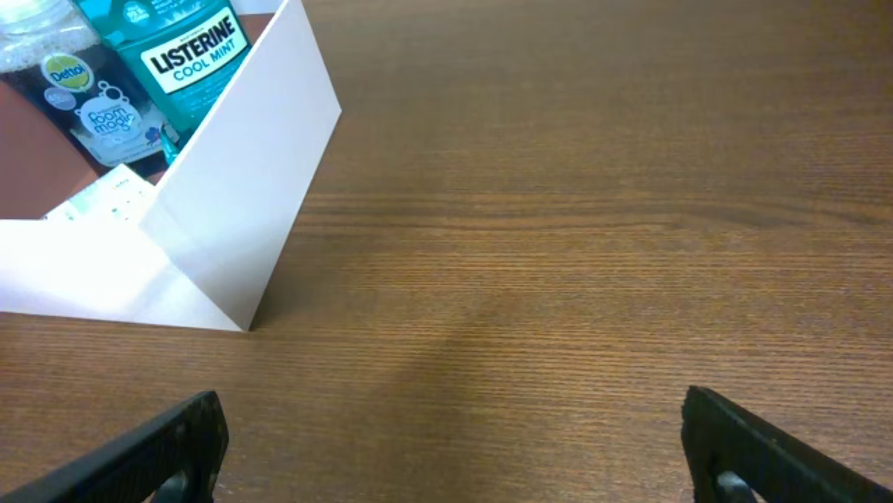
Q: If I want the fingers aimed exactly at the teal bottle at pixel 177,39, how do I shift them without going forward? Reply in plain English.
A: Lining the jaws up with the teal bottle at pixel 177,39 requires a translation of 14.6 cm to the left and 7.4 cm up.
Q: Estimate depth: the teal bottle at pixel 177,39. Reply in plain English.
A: From the lens, the teal bottle at pixel 177,39 is about 24.5 cm away.
